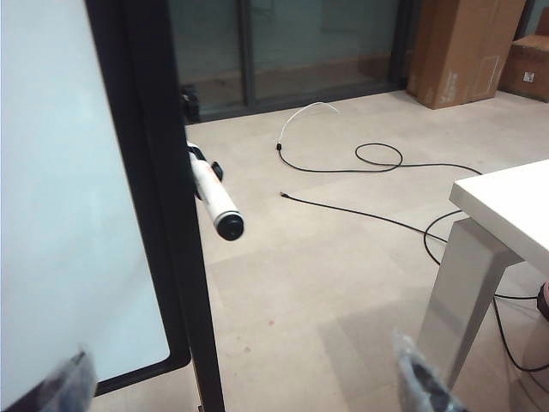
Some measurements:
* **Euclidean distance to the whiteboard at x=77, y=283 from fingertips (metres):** 0.21
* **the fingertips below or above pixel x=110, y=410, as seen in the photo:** above
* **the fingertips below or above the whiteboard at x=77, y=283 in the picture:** below
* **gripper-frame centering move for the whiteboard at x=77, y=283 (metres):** left 0.13, down 0.10
